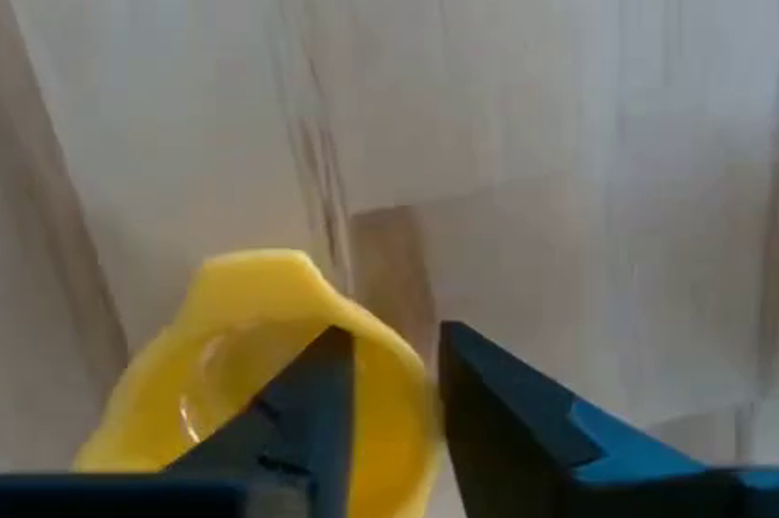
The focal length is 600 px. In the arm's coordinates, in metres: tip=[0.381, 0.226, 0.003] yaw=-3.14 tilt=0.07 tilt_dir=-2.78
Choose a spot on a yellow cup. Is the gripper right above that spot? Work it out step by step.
Yellow cup: at (263, 304)
Spot straight below the gripper: (402, 345)
Offset right in the image ≈ -0.024 m
Offset up in the image ≈ 0.012 m
Image right, in the arm's axes = (cos(yaw), sin(yaw)) = (cos(-3.14), sin(-3.14)) = (-1.000, -0.002)
Image up, in the arm's axes = (-sin(yaw), cos(yaw)) = (0.002, -1.000)
Move = offset right × image right + offset up × image up = -0.024 × (-1.000, -0.002) + 0.012 × (0.002, -1.000) = (0.024, -0.012) m
New position = tip + move = (0.381, 0.226) + (0.024, -0.012) = (0.405, 0.214) m
Length of the move = √(0.024² + (-0.012)²) = 0.027 m
Lined up (within 0.02 m)? 0.027 ≥ 0.02, so no
